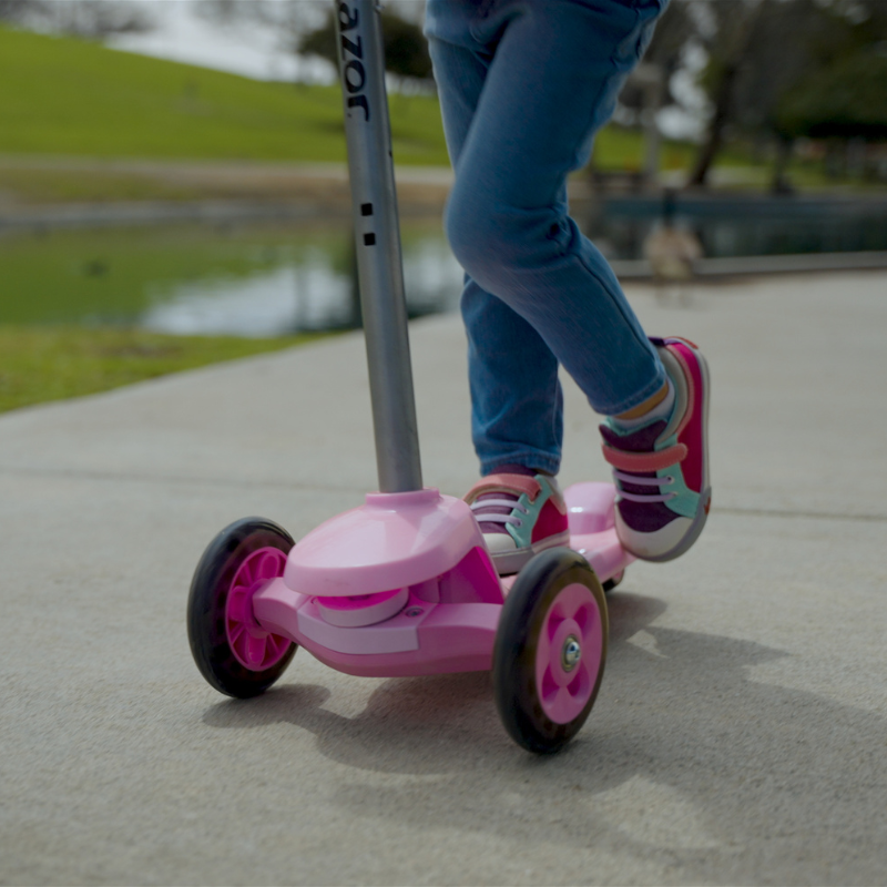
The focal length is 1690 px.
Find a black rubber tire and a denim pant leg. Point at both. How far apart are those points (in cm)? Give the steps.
Black rubber tire: at (526, 645), depth: about 100.8 cm
Denim pant leg: at (496, 326), depth: about 127.6 cm
Difference in the image plane: about 20.9 cm
Depth difference = 127.6 - 100.8 = 26.8 cm
Distance = sqrt(difference in the image plane^2 + depth difference^2) = sqrt(20.9^2 + 26.8^2) = 34.0 cm
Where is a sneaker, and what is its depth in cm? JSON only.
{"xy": [665, 462], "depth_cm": 122.7}
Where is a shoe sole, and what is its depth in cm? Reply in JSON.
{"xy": [706, 482], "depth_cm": 126.0}
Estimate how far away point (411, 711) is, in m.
1.128
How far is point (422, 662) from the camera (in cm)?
107.7
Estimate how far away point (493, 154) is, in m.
1.090
